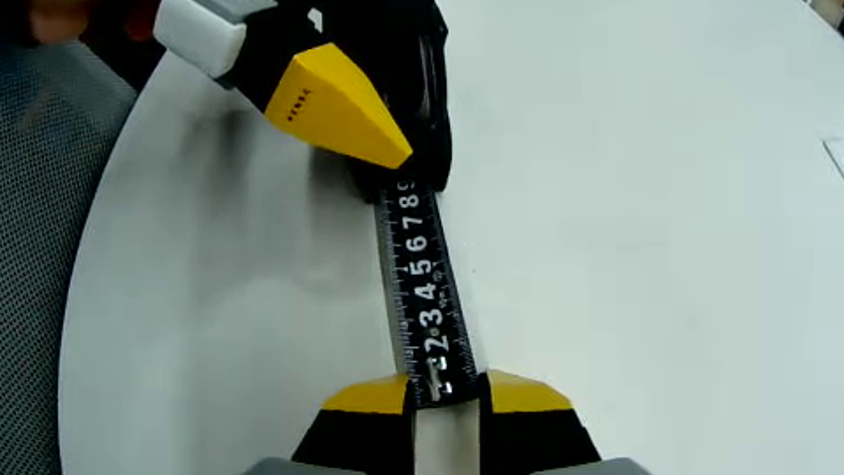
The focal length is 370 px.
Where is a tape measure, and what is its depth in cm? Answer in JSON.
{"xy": [422, 299], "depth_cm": 12.6}
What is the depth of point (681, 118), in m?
0.19
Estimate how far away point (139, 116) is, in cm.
21.9
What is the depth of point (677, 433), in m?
0.10
